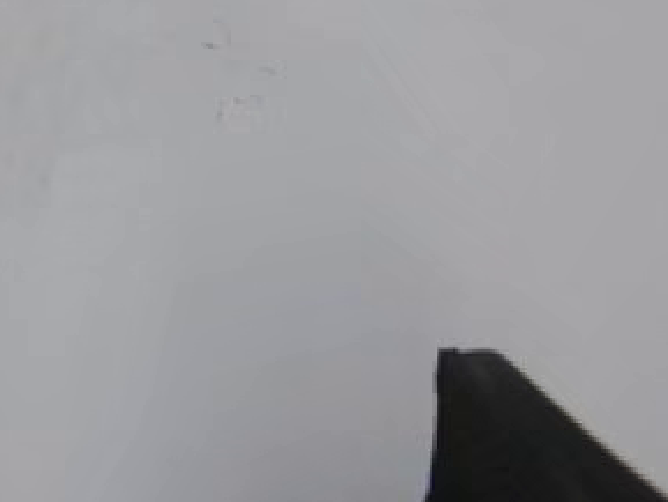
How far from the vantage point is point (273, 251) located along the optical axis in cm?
40.8

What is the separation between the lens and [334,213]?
42.0 cm

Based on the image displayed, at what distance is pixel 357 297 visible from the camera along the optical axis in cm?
40.2

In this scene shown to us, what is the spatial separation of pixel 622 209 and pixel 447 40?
0.332 feet

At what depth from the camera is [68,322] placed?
1.249 ft

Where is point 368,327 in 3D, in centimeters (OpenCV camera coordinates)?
(1.2, 2.6, 39.6)

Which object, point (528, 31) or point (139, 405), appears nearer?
point (139, 405)

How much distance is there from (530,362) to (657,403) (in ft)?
0.140

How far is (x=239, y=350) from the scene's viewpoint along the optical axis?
0.384 m

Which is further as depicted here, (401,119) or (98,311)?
(401,119)

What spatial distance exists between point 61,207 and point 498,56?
0.191 meters

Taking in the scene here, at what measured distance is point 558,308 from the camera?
0.410 meters

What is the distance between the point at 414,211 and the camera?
1.395 feet

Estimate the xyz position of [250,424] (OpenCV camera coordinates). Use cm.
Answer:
(-2.7, 5.6, 37.0)

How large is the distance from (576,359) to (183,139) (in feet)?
0.535

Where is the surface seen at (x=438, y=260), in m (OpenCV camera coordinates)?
(0.037, 0.003, 0.415)

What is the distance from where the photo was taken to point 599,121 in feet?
1.511

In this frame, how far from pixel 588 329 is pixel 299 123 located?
131 mm

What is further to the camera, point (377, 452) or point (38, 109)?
point (38, 109)

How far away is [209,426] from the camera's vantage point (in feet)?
1.204

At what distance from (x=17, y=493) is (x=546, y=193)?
0.222 meters
